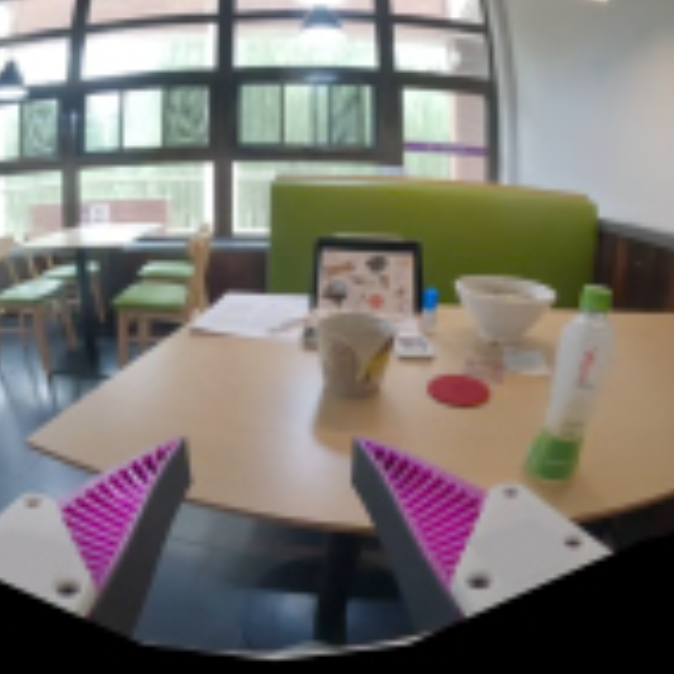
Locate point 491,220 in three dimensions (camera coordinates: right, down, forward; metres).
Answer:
(0.568, -0.398, 1.388)

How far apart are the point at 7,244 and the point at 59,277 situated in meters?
0.47

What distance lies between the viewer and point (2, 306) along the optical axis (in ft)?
5.61

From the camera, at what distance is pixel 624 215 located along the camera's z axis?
1486mm

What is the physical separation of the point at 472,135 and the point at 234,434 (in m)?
3.42

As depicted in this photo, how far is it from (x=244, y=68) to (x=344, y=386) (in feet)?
10.39

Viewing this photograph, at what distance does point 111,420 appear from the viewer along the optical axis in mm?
419

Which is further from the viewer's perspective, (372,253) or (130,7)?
(130,7)

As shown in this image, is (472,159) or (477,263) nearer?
(477,263)

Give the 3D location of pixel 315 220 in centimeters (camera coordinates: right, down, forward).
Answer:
(-7.0, -40.8, 142.6)

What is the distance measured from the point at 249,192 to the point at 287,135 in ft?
1.83

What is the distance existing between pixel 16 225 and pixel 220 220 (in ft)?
6.50

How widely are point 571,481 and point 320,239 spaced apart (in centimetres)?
74.5

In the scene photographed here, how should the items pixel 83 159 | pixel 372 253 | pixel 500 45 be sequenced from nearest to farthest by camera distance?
1. pixel 372 253
2. pixel 500 45
3. pixel 83 159

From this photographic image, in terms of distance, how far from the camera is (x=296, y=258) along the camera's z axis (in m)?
1.47

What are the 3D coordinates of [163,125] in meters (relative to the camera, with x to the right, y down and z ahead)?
(-1.361, -1.683, 2.814)

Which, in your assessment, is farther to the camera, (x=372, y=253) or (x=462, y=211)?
(x=462, y=211)

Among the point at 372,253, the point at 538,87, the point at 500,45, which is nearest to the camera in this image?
the point at 372,253

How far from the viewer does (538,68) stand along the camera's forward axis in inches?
83.00

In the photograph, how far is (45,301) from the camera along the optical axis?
1.83 metres

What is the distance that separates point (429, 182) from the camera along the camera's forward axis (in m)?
1.39

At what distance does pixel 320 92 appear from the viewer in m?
2.88

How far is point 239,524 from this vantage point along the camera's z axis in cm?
122.1
